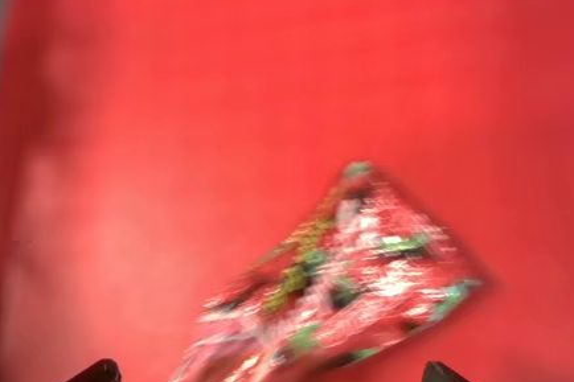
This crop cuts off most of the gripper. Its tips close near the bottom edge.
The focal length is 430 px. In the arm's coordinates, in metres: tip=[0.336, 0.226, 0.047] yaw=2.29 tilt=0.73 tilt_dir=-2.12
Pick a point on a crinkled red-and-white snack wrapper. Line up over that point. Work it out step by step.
Crinkled red-and-white snack wrapper: pixel (367, 276)
Spot straight below the gripper: (308, 366)
Offset right in the image: about 0.021 m
Offset up in the image: about 0.030 m
Image right, in the arm's axes = (cos(yaw), sin(yaw)) = (cos(2.29), sin(2.29)) = (-0.659, 0.752)
Image up, in the arm's axes = (-sin(yaw), cos(yaw)) = (-0.752, -0.659)
Move = offset right * image right + offset up * image up = 0.021 * (-0.659, 0.752) + 0.030 * (-0.752, -0.659) = (-0.036, -0.004) m
Goal = tip + move = (0.336, 0.226) + (-0.036, -0.004) = (0.300, 0.222) m
Length of the move = sqrt((-0.036)^2 + (-0.004)^2) = 0.036 m
Lined up before the move (within 0.02 m)? 0.036 >= 0.02, so no
